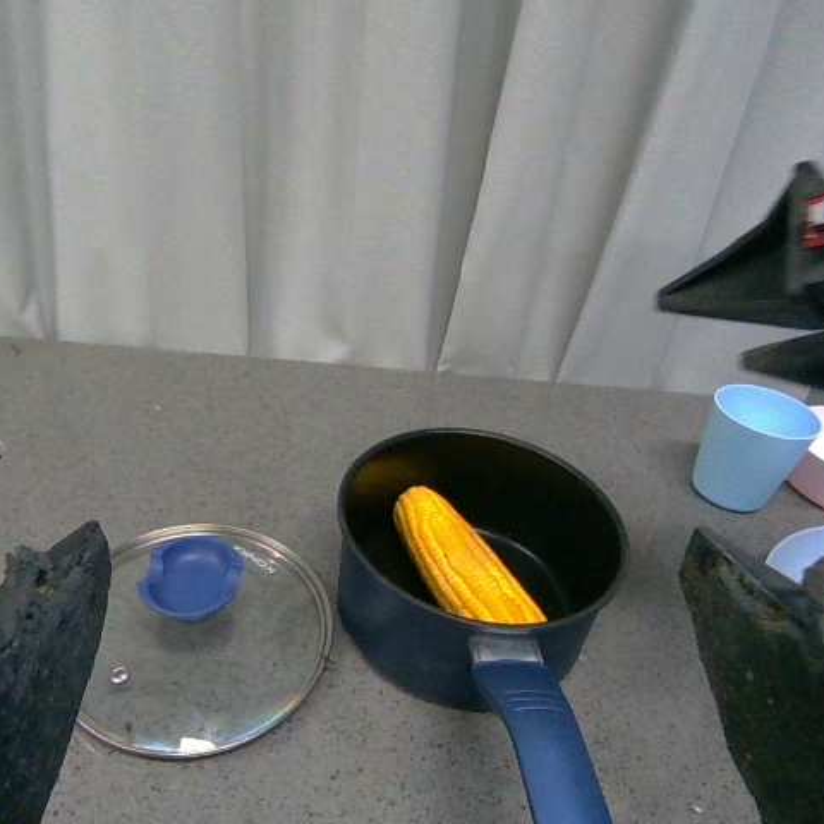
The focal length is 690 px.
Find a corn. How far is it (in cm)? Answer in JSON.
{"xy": [467, 579], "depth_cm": 39.0}
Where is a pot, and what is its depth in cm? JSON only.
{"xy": [551, 524], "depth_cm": 46.6}
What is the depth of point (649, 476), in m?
0.597
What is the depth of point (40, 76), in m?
0.589
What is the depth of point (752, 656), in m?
0.083
